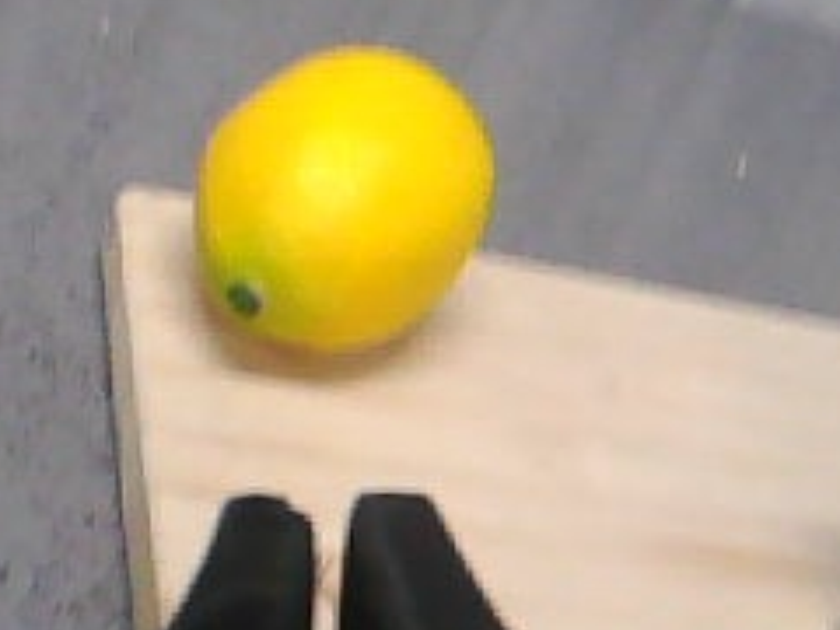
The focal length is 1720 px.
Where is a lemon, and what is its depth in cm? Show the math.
Location: (344, 194)
Endpoints: (344, 47), (344, 348)
Apparent size = 348 - 47 = 301 px
Physical size ≈ 7.2 cm
Depth = focal length × physical size / apparent size = 1720 × 7.2 / 301 = 41.1 cm
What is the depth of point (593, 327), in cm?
47.2
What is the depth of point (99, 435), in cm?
38.9
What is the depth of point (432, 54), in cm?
64.6
